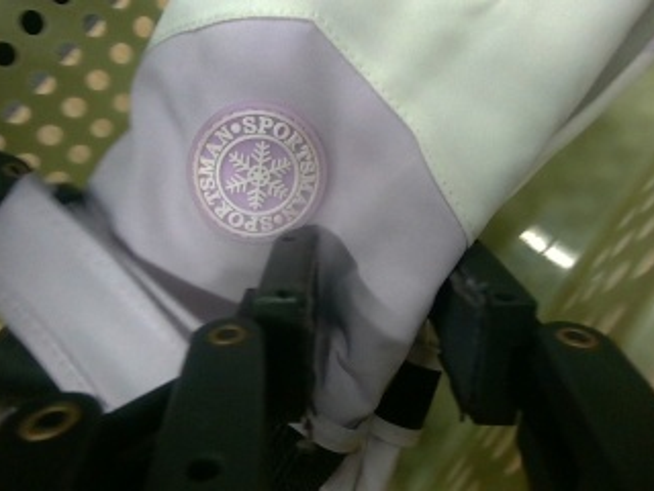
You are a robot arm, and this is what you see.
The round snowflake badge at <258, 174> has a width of 0.028 metres.
